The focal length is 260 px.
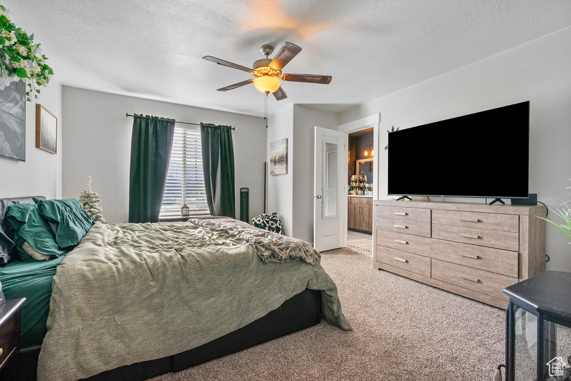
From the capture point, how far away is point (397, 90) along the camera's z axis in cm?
369

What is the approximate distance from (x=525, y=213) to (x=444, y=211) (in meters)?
0.65

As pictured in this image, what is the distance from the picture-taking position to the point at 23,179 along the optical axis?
8.21 feet

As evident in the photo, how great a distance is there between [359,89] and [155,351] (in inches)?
144

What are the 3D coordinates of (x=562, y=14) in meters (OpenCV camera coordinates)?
(2.20, -1.39, 2.09)

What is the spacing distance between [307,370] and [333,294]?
0.58 meters

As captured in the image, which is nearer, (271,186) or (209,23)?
(209,23)

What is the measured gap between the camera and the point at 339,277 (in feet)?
10.3

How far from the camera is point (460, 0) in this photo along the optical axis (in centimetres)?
194

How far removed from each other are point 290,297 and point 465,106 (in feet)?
9.38

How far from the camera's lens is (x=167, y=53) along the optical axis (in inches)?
106

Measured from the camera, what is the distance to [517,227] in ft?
7.29

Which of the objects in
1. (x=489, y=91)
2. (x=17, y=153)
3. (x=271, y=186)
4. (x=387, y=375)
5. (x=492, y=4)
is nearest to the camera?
(x=387, y=375)

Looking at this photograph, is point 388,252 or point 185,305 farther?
point 388,252

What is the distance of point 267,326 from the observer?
1.82 metres

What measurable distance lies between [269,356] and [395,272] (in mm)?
2143

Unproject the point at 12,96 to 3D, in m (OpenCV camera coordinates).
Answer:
(-2.24, -0.77, 2.16)

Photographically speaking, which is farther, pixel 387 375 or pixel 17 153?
pixel 17 153

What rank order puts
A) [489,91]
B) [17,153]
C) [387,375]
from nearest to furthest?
[387,375] < [17,153] < [489,91]

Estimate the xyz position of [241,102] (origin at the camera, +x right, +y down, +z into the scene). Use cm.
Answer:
(-72, -144, 430)

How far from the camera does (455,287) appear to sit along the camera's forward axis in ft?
8.63

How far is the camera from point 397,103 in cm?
372

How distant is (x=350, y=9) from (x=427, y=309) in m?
2.60
